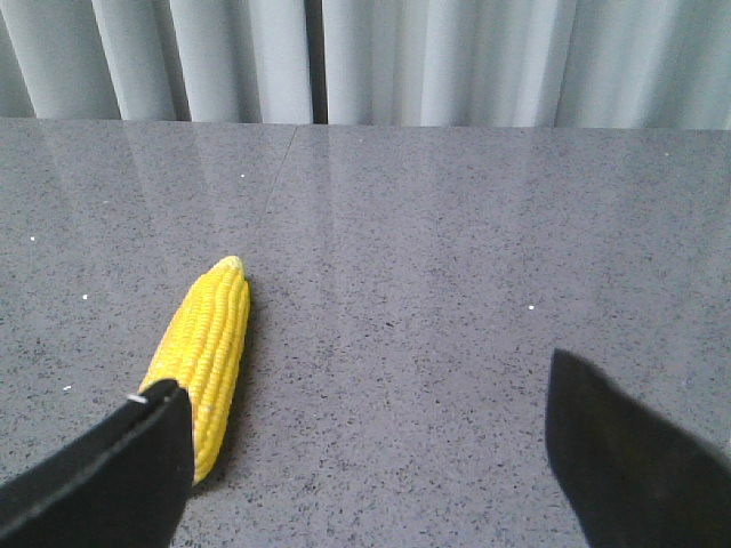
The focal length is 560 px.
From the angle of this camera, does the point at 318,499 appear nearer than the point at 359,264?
Yes

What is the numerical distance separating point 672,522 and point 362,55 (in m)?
0.653

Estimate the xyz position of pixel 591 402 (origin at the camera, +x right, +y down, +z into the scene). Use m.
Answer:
(0.039, 0.024, 0.096)

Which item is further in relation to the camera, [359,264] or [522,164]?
[522,164]

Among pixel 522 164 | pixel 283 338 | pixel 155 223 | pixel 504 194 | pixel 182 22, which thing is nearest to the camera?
pixel 283 338

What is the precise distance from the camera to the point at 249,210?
1.738 feet

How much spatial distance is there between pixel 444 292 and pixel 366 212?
0.132m

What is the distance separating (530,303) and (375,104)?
1.248 ft

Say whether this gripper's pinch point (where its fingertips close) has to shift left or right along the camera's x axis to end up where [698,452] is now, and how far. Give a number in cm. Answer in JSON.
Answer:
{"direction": "right", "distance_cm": 4.4}

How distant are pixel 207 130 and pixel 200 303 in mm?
385

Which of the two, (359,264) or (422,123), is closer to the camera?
(359,264)

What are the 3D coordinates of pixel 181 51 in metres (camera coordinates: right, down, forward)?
(-0.215, -0.248, 0.673)

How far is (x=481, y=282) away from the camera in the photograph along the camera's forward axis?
43.9 cm

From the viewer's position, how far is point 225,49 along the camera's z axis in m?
0.678

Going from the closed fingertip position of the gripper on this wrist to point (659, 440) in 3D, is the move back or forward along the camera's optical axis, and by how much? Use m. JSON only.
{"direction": "back", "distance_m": 0.034}

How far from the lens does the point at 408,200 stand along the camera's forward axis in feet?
1.782

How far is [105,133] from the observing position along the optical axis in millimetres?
676

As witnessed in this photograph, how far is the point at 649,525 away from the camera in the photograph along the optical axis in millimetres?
80

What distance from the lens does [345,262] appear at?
463 millimetres

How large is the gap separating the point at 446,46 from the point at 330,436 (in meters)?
0.479

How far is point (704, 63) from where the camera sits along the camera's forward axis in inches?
25.21

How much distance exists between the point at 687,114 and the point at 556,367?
0.689 m

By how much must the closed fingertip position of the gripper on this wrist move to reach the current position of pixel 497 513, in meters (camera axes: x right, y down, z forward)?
(0.066, 0.096, 0.171)

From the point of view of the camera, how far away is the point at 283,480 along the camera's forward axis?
302mm

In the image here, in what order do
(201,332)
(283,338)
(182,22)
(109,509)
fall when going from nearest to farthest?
(109,509)
(201,332)
(283,338)
(182,22)

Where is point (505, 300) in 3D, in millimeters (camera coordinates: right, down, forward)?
(107, 30, 421)

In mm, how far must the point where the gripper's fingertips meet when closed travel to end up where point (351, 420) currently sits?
226
